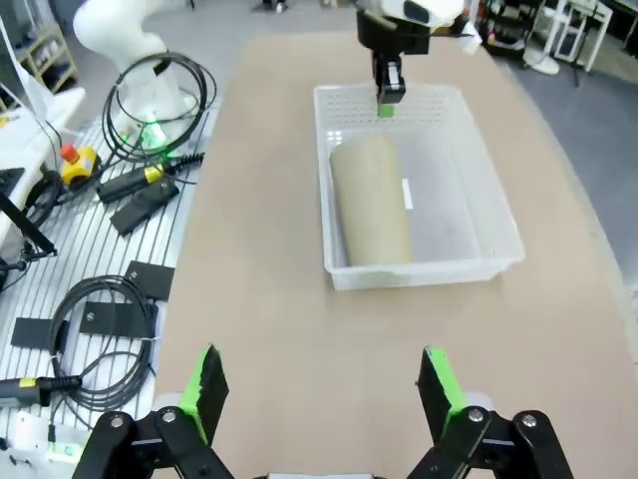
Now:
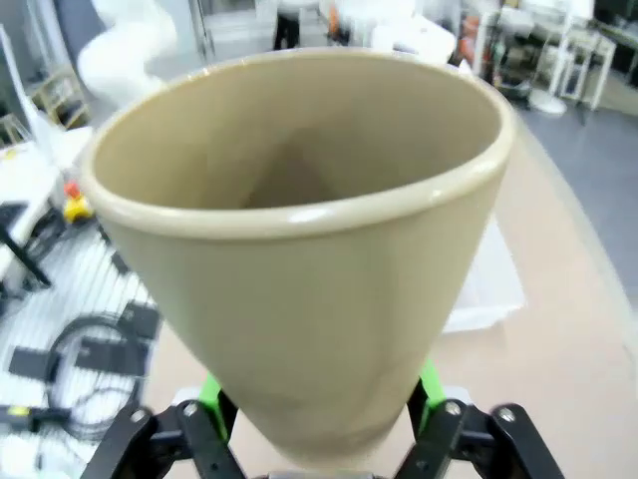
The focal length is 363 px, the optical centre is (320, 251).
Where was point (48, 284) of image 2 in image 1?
[47, 251]
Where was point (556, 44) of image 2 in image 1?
[553, 6]
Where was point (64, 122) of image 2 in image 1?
[50, 86]
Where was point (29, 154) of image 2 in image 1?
[21, 120]
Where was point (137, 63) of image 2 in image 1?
[133, 22]
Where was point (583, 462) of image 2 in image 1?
[582, 417]
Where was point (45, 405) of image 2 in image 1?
[51, 375]
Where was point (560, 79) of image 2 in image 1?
[555, 40]
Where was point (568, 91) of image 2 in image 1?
[563, 52]
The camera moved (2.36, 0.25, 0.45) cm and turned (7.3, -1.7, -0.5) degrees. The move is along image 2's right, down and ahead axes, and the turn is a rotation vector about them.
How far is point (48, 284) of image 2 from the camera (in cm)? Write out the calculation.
In image 1: (47, 251)
Lens distortion: too large to triangulate
Estimated depth ≈ 51.7 cm
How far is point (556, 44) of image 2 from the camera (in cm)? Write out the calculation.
In image 1: (553, 6)
Lens distortion: too large to triangulate
Estimated depth ≈ 211.2 cm
